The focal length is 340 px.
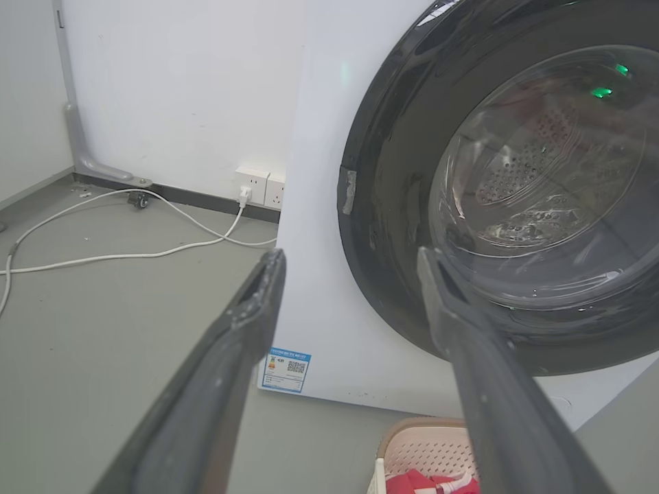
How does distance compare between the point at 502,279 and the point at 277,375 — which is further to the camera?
the point at 277,375

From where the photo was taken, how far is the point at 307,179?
0.36 metres

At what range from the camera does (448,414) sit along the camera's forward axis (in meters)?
0.60

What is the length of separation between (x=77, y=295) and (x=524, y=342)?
0.88 metres

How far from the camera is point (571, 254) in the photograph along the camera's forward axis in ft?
1.35

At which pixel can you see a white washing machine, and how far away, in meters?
(334, 329), 0.498 meters

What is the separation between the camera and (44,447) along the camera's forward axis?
52.5 centimetres

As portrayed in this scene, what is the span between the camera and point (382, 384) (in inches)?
22.36

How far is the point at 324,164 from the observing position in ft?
1.15

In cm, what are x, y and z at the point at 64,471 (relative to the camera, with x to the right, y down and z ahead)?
(-38.1, 32.4, 50.3)

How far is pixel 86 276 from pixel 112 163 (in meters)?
0.43

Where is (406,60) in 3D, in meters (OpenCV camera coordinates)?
(0.062, -0.153, 0.265)

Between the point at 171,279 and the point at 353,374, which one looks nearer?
the point at 353,374

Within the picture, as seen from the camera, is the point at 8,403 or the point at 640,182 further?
the point at 8,403

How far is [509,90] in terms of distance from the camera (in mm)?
308

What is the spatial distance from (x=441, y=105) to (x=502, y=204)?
17.4cm

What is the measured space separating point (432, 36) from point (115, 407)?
0.70 metres

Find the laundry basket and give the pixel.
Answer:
[423,446]

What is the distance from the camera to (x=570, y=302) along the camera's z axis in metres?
0.40
